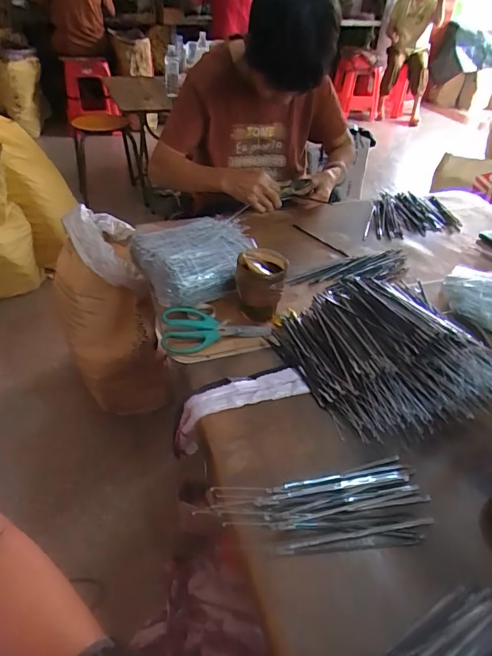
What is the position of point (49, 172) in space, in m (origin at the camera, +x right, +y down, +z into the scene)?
(-0.807, -0.639, 1.716)

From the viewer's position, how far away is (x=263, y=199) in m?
0.973

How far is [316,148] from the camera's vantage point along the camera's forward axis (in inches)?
101.22

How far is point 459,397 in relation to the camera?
0.553 meters

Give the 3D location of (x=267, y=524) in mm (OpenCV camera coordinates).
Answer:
(24, 218, 463)

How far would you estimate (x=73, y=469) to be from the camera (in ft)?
4.008

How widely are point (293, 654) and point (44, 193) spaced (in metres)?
1.754

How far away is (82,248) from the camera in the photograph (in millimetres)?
1061

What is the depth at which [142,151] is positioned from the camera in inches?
97.31

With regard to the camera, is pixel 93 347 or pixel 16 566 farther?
pixel 93 347

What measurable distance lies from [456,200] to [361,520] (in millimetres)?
1117

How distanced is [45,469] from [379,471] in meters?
1.043

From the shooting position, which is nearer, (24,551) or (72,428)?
(24,551)

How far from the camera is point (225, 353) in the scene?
69.4 centimetres

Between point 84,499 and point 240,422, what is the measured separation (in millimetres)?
810

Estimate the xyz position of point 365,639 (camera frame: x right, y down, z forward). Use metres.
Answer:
(0.114, 0.295, 0.395)

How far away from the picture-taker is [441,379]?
1.852ft

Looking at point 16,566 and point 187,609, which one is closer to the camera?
point 16,566

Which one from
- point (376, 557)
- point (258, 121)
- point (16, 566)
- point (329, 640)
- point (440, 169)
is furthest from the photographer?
point (440, 169)

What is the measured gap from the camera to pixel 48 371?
1475mm

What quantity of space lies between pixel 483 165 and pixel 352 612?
5.541 feet

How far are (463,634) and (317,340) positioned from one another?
1.308 feet

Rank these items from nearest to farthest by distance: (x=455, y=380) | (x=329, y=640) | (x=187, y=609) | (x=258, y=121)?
(x=329, y=640), (x=455, y=380), (x=187, y=609), (x=258, y=121)
